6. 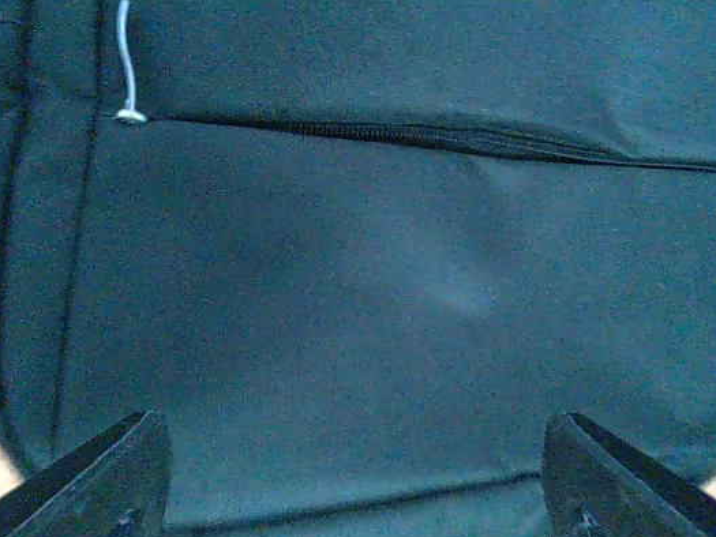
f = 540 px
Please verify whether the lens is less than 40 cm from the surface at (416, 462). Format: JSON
{"value": true}

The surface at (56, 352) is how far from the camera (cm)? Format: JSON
{"value_cm": 16.2}

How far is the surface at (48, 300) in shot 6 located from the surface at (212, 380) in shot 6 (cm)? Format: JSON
{"value_cm": 5.5}

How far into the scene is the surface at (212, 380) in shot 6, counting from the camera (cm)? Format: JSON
{"value_cm": 17.0}

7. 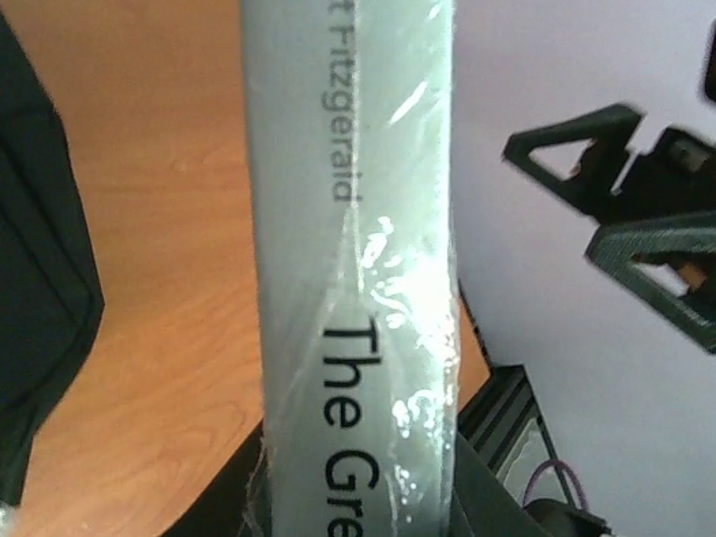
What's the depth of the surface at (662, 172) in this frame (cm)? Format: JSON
{"value_cm": 29.0}

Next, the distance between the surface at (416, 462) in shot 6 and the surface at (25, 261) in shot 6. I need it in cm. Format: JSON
{"value_cm": 14.4}

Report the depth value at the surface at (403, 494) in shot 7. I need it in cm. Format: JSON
{"value_cm": 5.9}

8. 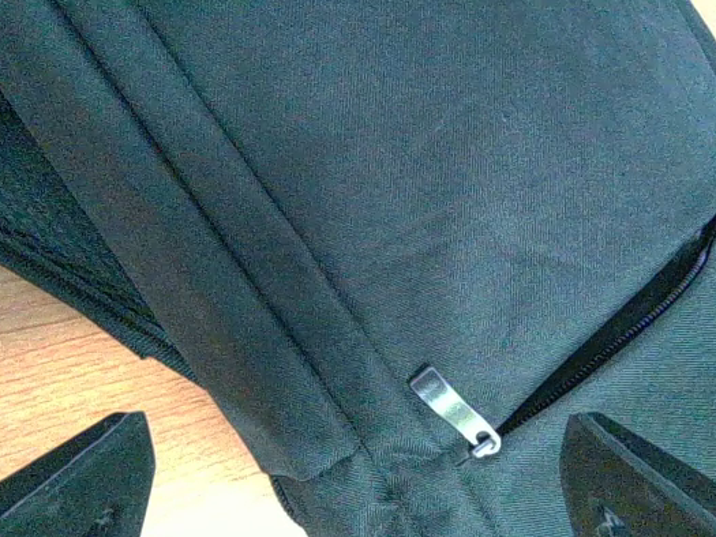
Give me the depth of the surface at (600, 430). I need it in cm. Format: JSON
{"value_cm": 8.5}

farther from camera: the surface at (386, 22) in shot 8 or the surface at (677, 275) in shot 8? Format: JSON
{"value": "surface at (677, 275) in shot 8"}

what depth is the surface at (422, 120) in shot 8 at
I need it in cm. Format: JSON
{"value_cm": 14.5}

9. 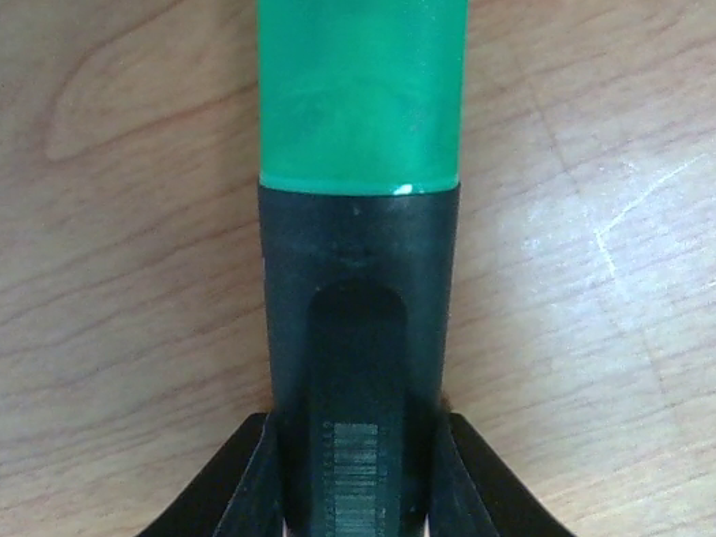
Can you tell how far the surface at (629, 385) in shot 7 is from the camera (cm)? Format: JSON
{"value_cm": 65.5}

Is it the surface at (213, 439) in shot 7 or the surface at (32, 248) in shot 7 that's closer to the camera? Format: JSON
{"value": "surface at (32, 248) in shot 7"}

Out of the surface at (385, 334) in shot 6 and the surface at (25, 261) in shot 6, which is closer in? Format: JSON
{"value": "surface at (25, 261) in shot 6"}

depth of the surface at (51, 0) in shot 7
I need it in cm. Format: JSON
{"value_cm": 34.1}

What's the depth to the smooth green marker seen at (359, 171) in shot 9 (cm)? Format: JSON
{"value_cm": 6.4}

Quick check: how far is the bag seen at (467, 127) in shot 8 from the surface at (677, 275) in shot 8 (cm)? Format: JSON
{"value_cm": 9.2}

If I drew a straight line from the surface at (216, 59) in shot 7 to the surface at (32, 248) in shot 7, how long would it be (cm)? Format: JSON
{"value_cm": 24.9}

